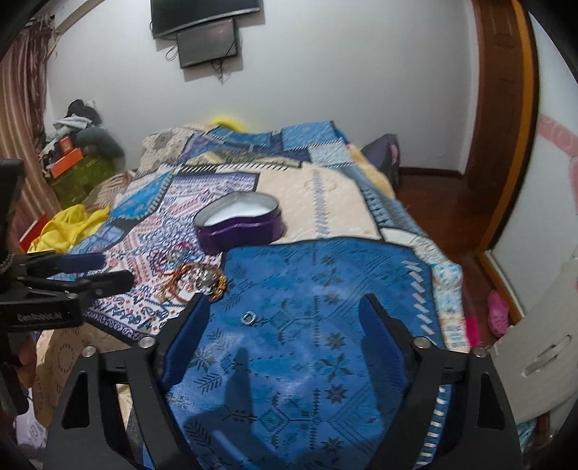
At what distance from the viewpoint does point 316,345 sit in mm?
139

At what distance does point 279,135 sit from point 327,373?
2.765 ft

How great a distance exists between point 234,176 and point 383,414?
38.9 cm

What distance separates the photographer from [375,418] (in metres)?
0.10

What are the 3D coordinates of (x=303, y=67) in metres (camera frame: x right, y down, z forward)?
(0.140, -1.108, 1.121)

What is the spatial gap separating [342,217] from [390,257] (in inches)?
3.23

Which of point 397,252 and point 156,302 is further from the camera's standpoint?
point 397,252

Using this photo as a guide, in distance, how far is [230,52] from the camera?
988mm

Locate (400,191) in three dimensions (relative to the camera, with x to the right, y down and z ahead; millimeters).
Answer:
(877, -350, 1458)

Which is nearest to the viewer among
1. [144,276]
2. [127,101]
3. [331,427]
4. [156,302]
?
[331,427]

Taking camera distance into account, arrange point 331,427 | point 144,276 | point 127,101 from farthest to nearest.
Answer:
point 127,101, point 144,276, point 331,427

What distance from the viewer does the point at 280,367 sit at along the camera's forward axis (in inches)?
5.14

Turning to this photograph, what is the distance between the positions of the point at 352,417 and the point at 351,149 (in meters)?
0.73

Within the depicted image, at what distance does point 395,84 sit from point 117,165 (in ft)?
7.55

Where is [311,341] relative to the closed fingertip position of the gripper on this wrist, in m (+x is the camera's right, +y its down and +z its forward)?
(0.020, 0.034, 0.013)

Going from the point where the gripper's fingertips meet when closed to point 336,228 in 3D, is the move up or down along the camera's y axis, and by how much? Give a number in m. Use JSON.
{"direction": "up", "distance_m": 0.049}

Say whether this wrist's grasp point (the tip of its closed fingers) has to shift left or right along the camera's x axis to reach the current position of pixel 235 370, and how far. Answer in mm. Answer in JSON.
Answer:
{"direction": "left", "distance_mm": 32}

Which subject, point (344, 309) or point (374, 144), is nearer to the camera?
point (344, 309)

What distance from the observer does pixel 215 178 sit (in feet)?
1.26

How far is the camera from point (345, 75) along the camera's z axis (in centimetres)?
114.4

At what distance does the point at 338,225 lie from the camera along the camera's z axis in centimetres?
24.7

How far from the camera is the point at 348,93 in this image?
1.23 m

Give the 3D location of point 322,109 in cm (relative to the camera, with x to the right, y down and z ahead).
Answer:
(28.0, -88.5, 131.8)

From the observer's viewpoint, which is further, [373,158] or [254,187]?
[373,158]

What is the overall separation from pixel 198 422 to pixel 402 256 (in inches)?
8.99

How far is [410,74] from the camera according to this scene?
107.1 cm

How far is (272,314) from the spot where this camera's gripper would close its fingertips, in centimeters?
4.3
